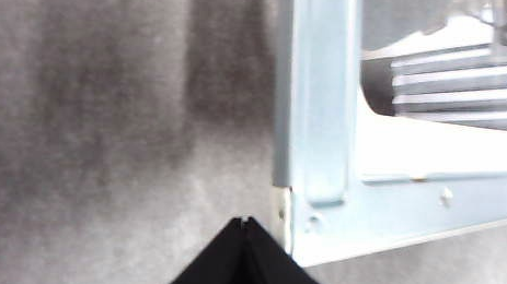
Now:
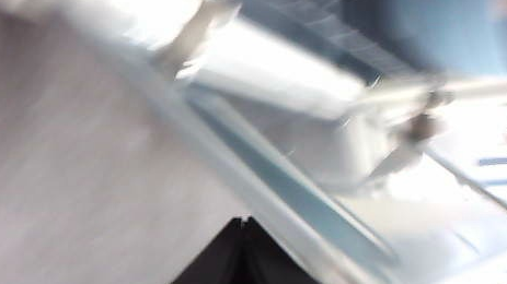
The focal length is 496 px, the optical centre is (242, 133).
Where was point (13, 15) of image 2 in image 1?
out of view
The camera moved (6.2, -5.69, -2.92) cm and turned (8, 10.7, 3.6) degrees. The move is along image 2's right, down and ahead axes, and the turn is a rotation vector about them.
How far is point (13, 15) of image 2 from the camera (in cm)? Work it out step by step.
Same point in image 1: out of view, so can't triangulate
Depth: about 21.5 cm
